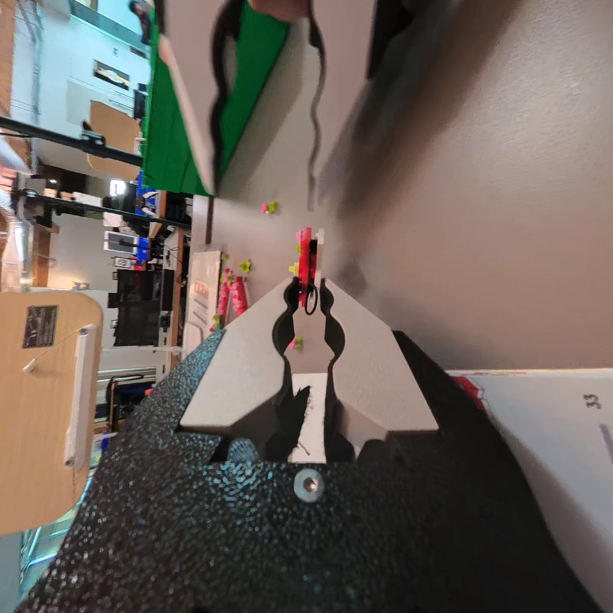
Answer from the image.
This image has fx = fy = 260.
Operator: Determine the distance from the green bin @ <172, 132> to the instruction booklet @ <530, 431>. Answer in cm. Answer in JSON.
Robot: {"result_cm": 41.4}
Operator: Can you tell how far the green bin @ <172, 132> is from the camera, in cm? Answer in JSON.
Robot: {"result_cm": 31.3}
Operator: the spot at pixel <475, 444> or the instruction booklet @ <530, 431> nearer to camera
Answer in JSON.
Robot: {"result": "spot at pixel <475, 444>"}
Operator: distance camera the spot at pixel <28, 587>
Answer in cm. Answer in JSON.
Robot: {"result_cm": 445.9}
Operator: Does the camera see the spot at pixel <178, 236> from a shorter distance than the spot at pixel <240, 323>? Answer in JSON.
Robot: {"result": false}
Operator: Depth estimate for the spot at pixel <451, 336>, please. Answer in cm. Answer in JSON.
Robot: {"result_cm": 10.7}
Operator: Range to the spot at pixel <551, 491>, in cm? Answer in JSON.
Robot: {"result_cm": 7.8}
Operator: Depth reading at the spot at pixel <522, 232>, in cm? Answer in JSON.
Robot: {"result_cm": 8.9}
